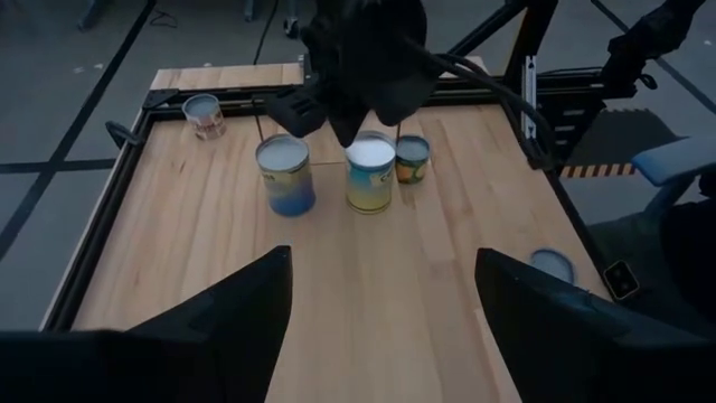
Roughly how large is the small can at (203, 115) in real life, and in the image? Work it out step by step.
True size ≈ 8.6 cm
Endpoints: (197, 96), (211, 139)
Apparent size = √((211 - 197)² + (139 - 96)²) = 45 px
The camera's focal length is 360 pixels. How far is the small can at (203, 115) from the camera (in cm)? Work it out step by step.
Distance = focal length · true size / apparent size = 360 · 8.6 / 45 = 68.8 cm
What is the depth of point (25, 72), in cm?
238.8
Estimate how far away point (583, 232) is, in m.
0.56
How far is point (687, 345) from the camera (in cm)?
5.4
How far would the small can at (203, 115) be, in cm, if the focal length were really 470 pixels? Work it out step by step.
Distance = focal length · true size / apparent size = 470 · 8.6 / 45 = 89.8 cm
